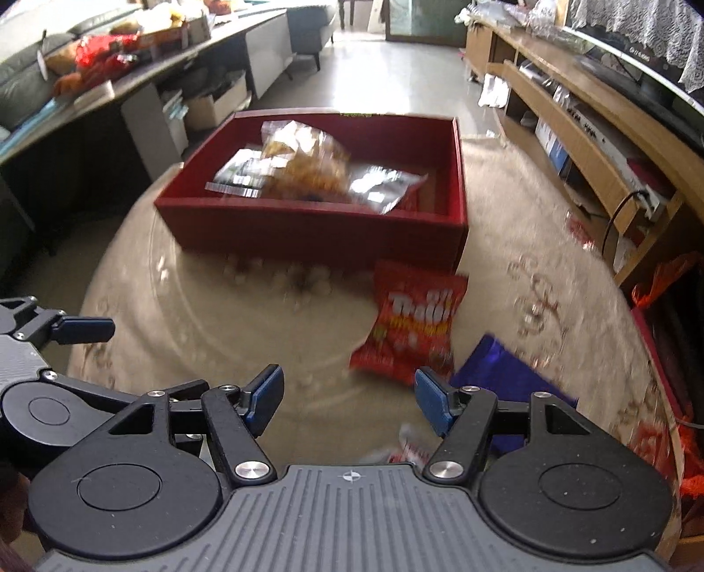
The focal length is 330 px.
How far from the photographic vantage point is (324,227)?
0.241m

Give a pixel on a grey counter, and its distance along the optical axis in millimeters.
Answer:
(131, 83), 407 millimeters

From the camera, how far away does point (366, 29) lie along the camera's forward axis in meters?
2.202

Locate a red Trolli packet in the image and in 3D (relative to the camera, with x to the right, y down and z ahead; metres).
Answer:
[408,325], at (0.039, 0.019, 0.225)

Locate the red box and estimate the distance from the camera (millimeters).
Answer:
[317, 229], 244 millimeters

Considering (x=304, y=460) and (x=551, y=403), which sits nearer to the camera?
(x=551, y=403)

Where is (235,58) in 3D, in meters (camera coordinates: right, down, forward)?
(-0.375, -0.764, 0.796)

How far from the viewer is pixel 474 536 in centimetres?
3.9

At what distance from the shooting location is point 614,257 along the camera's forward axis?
0.465 metres

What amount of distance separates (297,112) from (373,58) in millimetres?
1681

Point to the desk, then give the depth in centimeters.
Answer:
(185,308), 26.7 centimeters

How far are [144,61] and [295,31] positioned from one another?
91.7cm

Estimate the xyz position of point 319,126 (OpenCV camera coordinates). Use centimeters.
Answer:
(-3.8, -19.6, 33.9)

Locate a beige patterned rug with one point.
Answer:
(519, 246)

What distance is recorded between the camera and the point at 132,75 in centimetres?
48.7

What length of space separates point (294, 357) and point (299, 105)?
1.190 meters

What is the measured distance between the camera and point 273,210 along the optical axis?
9.24 inches

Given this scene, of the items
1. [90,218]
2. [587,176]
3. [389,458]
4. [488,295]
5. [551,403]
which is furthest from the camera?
[90,218]

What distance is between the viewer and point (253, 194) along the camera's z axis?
260mm

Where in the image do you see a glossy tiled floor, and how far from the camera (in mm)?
(396, 74), 1328 mm

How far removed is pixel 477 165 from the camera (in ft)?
1.175

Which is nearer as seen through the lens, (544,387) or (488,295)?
(544,387)

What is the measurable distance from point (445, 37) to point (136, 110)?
7.951 ft
